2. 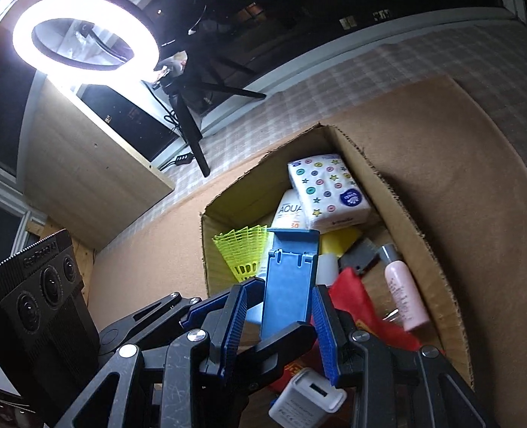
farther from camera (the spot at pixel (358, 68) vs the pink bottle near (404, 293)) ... the spot at pixel (358, 68)
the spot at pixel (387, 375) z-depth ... 5 centimeters
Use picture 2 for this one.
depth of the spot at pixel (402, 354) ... 6 centimeters
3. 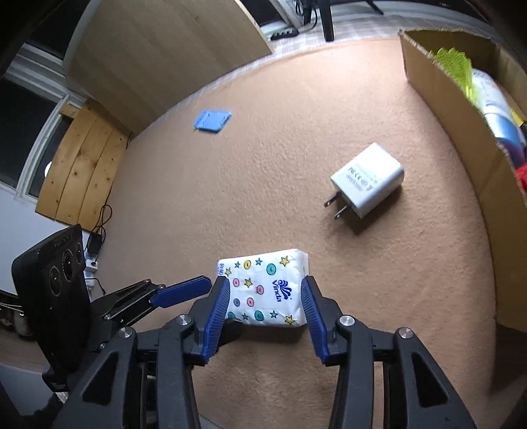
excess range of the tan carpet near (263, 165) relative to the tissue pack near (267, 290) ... 7 centimeters
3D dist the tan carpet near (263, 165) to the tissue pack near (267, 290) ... 13 centimeters
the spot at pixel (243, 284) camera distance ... 15 centimeters
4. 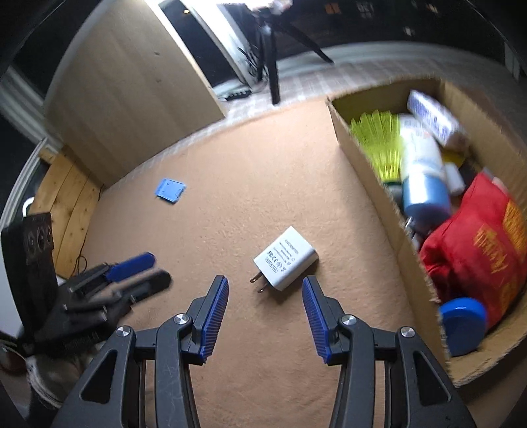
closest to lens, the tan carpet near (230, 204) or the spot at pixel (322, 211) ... the spot at pixel (322, 211)
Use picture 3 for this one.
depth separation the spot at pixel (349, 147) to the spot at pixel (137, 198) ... 22 centimeters
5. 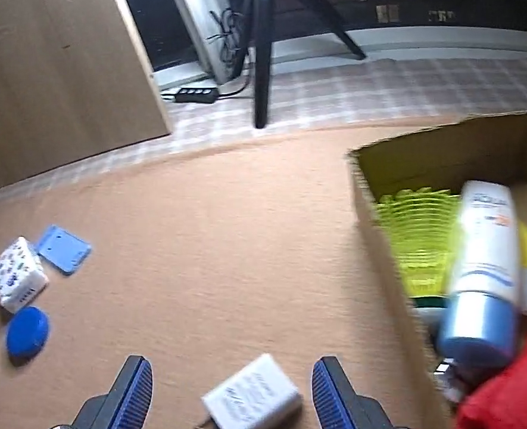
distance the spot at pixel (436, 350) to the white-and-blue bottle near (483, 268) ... 5 centimeters
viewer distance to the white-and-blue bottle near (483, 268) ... 18 centimeters
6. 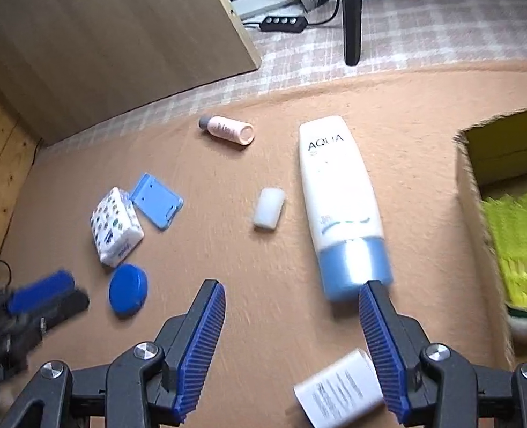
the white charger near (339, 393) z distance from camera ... 17 centimeters
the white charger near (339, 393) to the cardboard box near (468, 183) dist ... 13 centimeters
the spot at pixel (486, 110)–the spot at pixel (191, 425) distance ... 34 centimeters
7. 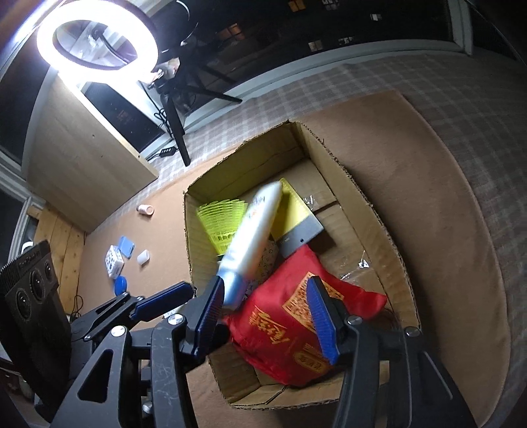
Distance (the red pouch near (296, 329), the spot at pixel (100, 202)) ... 69 centimeters
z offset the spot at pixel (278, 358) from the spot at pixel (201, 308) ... 6 centimeters
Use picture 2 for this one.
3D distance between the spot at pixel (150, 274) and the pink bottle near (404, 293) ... 43 centimeters
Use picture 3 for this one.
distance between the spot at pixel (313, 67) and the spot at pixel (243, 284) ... 28 centimeters
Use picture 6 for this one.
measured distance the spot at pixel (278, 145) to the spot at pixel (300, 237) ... 9 centimeters
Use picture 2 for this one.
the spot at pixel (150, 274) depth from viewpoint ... 41 centimeters
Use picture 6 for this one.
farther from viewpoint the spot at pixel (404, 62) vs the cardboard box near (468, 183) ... the spot at pixel (404, 62)
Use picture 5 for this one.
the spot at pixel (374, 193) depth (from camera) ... 26 centimeters
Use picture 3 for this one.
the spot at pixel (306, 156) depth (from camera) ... 18 centimeters
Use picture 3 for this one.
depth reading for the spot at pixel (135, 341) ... 6 centimeters
